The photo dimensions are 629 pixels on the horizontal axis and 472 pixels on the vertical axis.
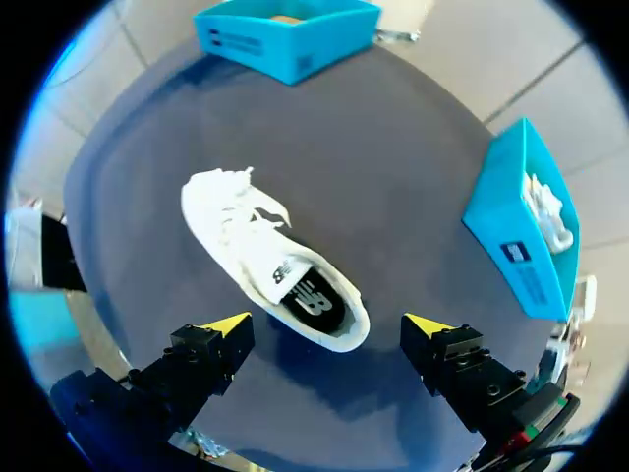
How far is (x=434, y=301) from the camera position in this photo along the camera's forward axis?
297 mm

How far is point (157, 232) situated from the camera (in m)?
0.26

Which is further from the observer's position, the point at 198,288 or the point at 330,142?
the point at 330,142

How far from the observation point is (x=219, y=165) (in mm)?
283

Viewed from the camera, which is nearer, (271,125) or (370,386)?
(370,386)

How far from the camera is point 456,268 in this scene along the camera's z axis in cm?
30.9

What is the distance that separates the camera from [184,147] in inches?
10.97

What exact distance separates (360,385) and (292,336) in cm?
13.8

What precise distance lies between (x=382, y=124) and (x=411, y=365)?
1.389ft

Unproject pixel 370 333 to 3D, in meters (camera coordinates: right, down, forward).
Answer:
(0.061, 0.135, 0.280)

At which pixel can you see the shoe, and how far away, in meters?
[264,261], 0.186 meters

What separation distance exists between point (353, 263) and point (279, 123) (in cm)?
25.9

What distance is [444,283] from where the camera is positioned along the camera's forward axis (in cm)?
30.3

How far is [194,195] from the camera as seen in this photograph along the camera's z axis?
21.0cm

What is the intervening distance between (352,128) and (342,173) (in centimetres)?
9.4

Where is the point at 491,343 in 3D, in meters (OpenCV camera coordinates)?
(0.355, 0.220, 0.303)

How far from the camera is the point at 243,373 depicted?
0.819 feet

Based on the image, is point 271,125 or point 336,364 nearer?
point 336,364
